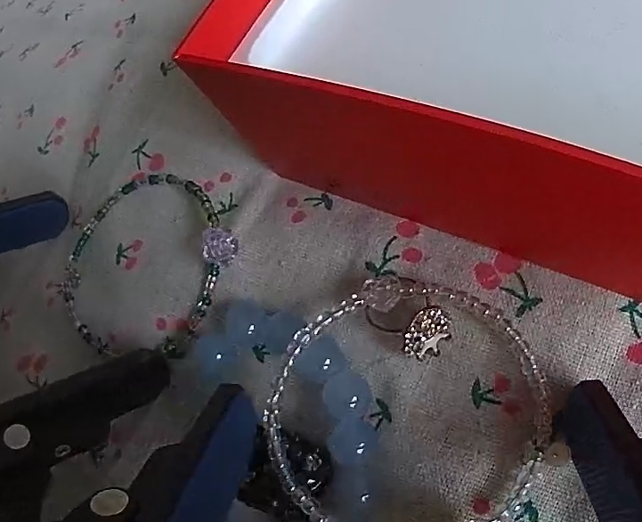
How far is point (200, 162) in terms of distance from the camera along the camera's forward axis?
0.167 meters

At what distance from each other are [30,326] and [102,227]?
0.044m

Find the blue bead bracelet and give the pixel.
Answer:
(347,393)

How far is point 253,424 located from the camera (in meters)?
0.113

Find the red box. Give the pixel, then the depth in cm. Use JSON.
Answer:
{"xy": [633, 220], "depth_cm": 7.8}

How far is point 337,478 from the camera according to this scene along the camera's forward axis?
0.392 feet

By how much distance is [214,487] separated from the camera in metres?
0.093

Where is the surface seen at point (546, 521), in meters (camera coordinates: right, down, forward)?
(0.045, 0.055, 0.098)

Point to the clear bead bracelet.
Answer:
(410, 415)

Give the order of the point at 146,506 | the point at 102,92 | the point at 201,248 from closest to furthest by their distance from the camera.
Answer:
the point at 146,506, the point at 201,248, the point at 102,92

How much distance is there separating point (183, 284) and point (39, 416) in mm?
56

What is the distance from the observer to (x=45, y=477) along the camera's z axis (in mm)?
112

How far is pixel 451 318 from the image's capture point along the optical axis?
4.92 inches

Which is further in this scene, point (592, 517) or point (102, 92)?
point (102, 92)

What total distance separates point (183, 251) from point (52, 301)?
5.6 centimetres

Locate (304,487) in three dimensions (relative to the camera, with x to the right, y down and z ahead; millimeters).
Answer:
(-5, 52, 118)

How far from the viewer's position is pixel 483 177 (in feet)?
0.306

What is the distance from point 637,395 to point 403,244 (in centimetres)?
6.7

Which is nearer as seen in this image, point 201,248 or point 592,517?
point 592,517

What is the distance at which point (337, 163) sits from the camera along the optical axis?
0.125 metres
